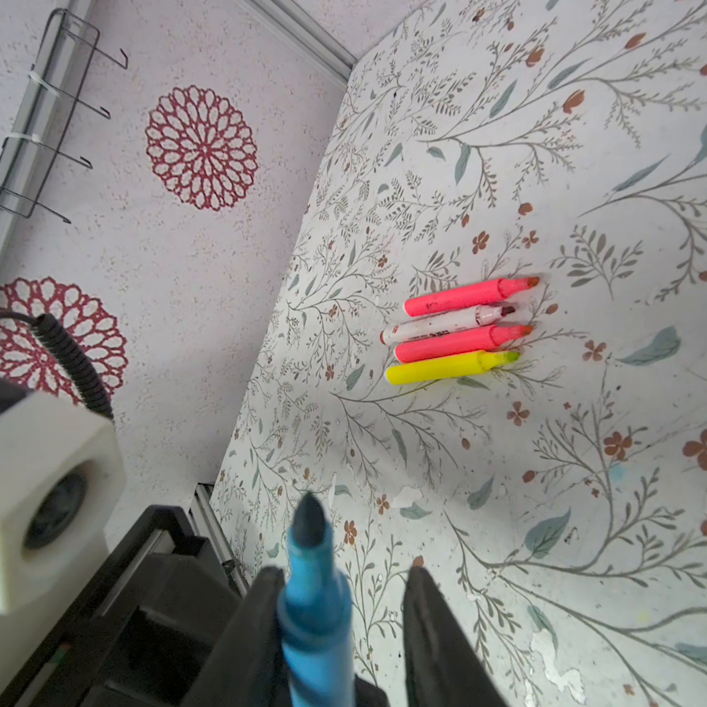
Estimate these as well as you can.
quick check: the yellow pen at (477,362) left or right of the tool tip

right

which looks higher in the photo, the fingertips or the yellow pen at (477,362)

the yellow pen at (477,362)

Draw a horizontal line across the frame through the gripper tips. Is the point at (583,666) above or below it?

below

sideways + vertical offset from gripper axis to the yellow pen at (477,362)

right by 9.3 centimeters; down by 4.1 centimeters

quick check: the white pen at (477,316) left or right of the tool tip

right

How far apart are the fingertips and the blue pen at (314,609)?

2.6 centimeters

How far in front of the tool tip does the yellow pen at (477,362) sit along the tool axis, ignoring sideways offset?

18.4 centimeters

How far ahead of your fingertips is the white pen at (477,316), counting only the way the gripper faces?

20.5 centimeters

